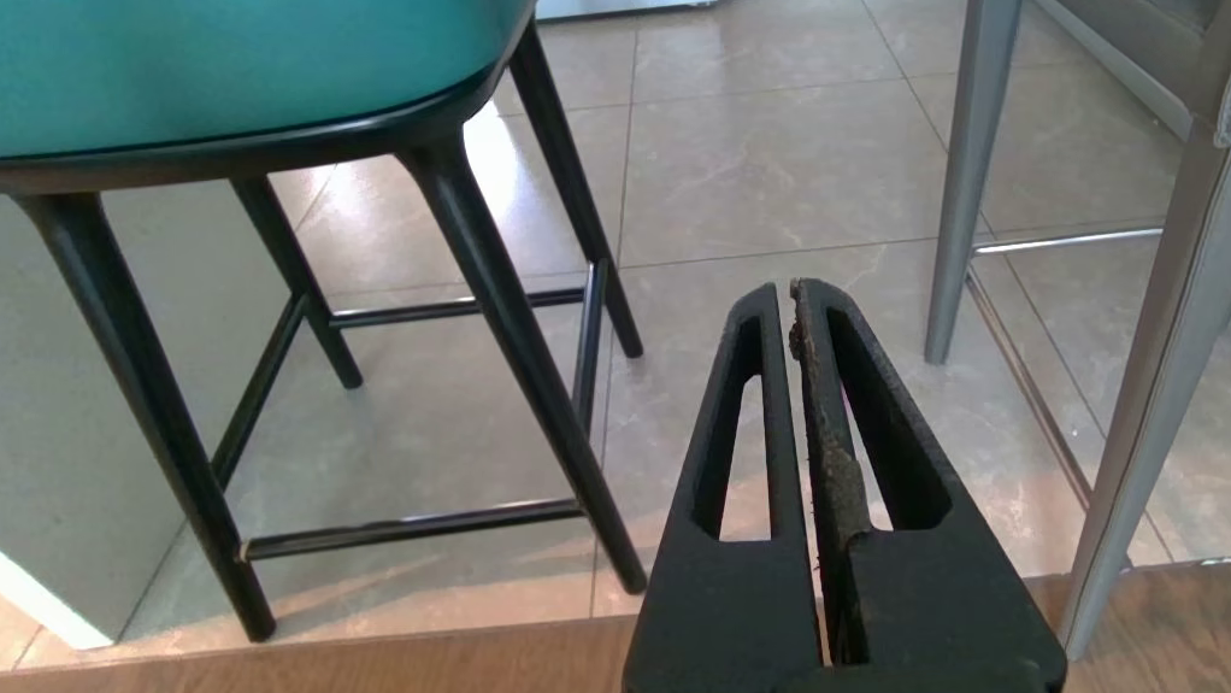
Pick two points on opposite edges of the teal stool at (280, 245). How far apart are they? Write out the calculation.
True span ≈ 47.9 cm
Edge pixels: (62, 273), (594, 205)
Span in the image = √((594 - 62)² + (273 - 205)²) = 536 px
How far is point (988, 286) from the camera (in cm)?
114.5
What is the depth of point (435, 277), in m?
1.258
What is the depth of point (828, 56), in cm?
180.2
